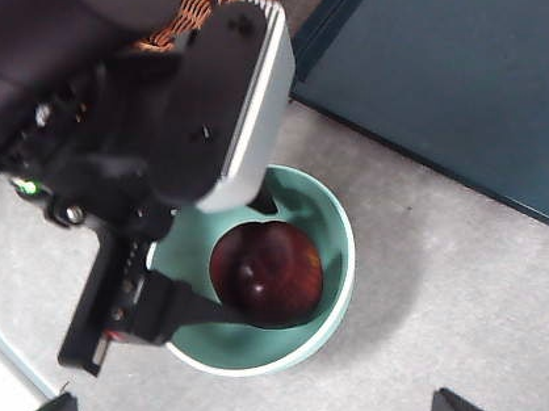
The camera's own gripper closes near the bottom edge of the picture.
Depth-wise, along the approach, the green bowl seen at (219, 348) lies in front of the fingers by 18.5 centimeters.
The in-plane displacement between the gripper axis and the dark tray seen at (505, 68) amounts to 15.1 centimeters to the right and 5.4 centimeters up.
The dark tray is at a depth of 36.0 centimeters.
The left/right displacement of the green bowl relative to the tool tip is 2.0 centimeters to the left.
